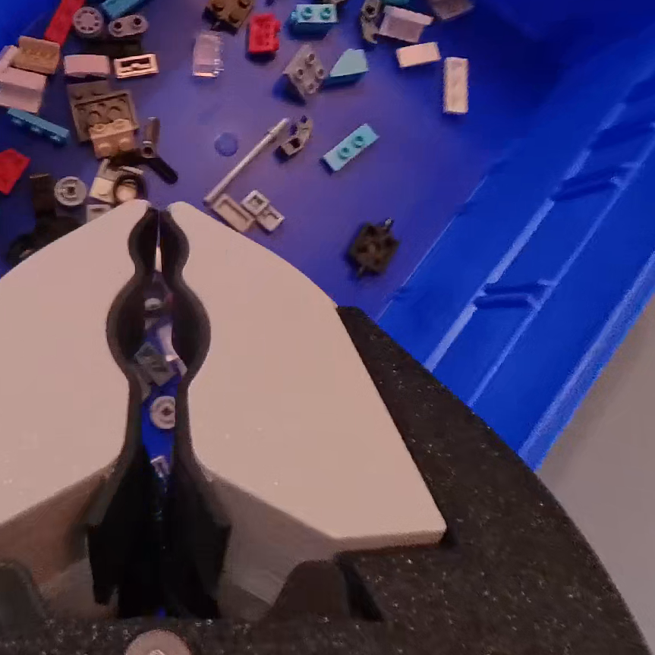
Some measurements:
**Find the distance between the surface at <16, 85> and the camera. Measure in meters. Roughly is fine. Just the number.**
0.20

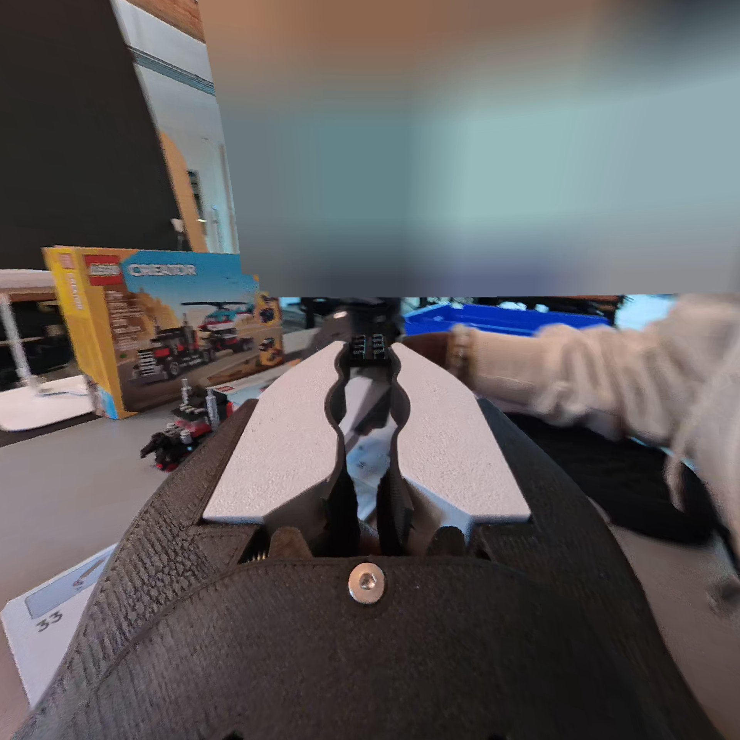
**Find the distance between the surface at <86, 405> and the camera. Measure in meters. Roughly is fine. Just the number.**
0.39

